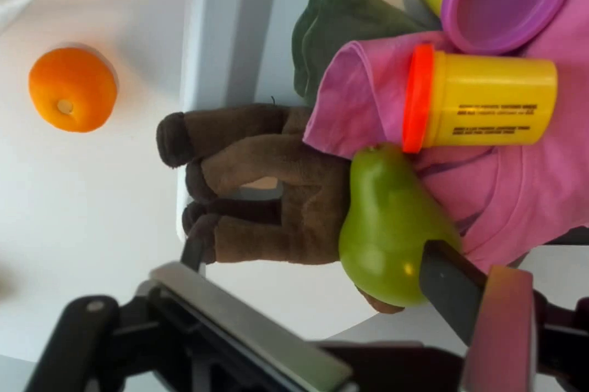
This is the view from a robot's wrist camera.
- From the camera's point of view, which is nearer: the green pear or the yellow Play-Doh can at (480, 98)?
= yellow Play-Doh can
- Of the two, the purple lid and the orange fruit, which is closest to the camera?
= purple lid
